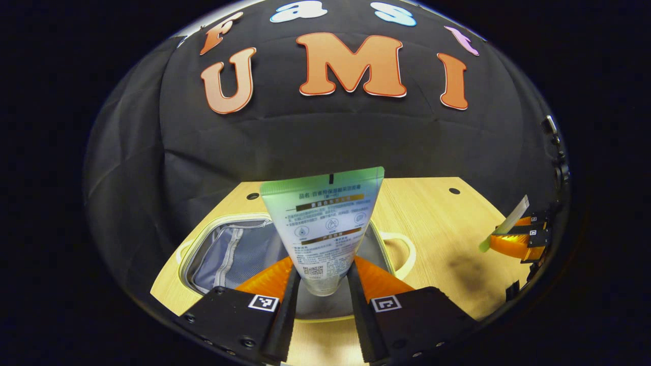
the spot at pixel 303,80 vs the spot at pixel 382,197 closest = The spot at pixel 303,80.
the spot at pixel 434,139 / the spot at pixel 268,248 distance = 0.735 meters.
lens-to-spot at pixel 380,281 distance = 0.089 meters.
measured depth of the spot at pixel 434,139 = 0.549 meters.
the spot at pixel 380,281 to the spot at pixel 296,190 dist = 0.091 meters.
